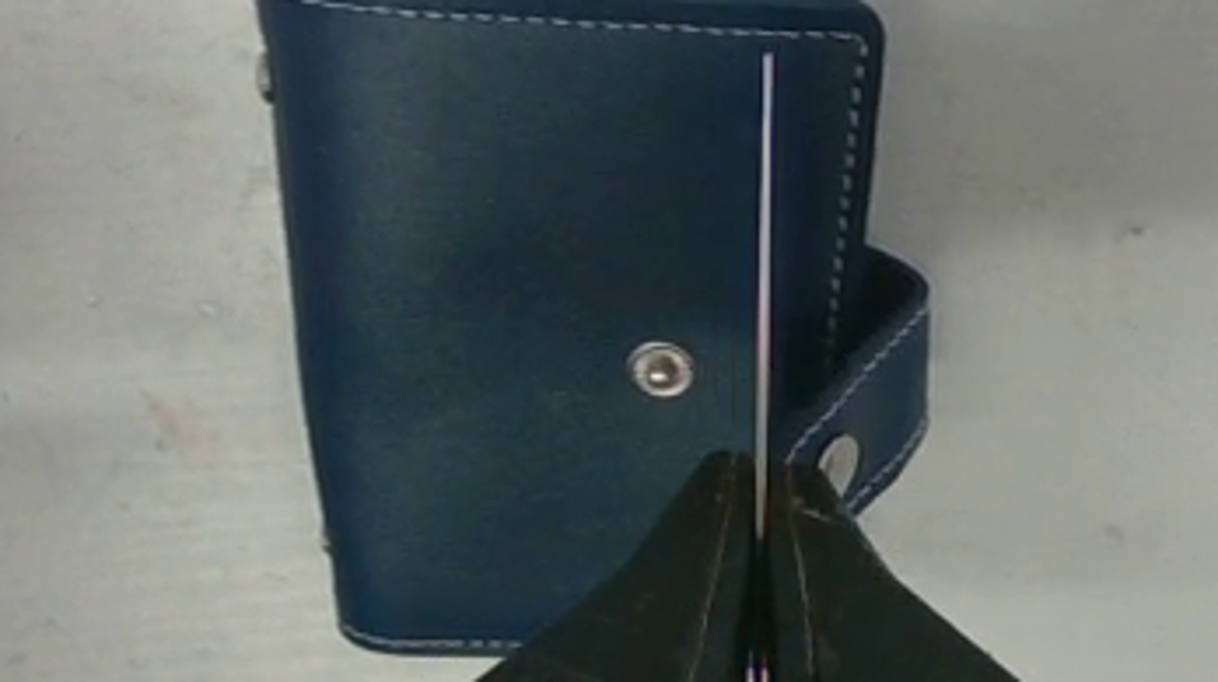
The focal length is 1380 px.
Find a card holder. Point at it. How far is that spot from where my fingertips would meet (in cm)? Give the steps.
Where the fingertips would meet: at (756, 483), depth: about 14.9 cm
Card holder: at (516, 113), depth: about 16.8 cm
Ahead = object depth - fingertip depth = 16.8 - 14.9 = 1.9 cm
Right of the fingertips: about -3.0 cm
Down from the fingertips: about -4.3 cm
Total distance = sqrt(ahead^2 + right^2 + down^2) = sqrt(1.9^2 + (-3.0)^2 + (-4.3)^2) = 5.6 cm
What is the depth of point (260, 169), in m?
0.190
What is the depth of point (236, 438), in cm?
21.1
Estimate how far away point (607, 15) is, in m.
0.162
